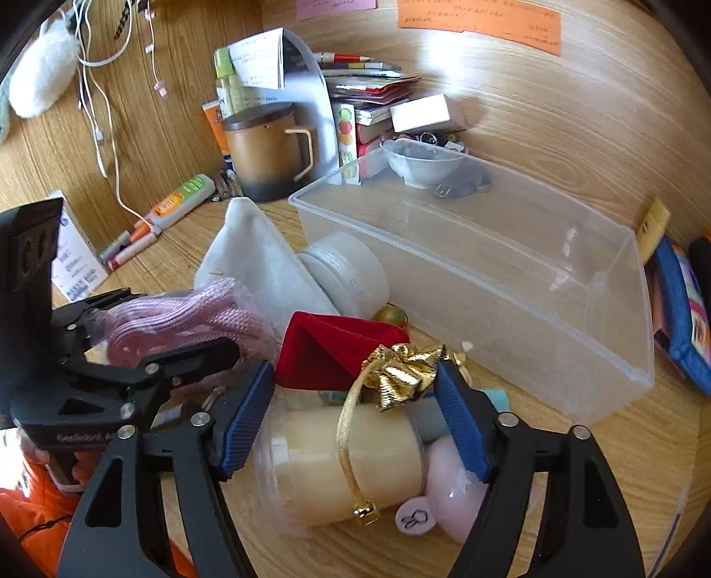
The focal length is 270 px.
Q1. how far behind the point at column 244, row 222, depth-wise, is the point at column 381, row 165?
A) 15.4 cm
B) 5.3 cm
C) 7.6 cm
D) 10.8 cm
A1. D)

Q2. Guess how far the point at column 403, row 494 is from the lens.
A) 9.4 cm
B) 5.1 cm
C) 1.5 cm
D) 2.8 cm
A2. A)

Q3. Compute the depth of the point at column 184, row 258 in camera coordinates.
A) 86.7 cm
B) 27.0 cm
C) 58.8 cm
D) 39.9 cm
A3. B)

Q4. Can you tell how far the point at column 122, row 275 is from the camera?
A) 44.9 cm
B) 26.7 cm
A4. B)

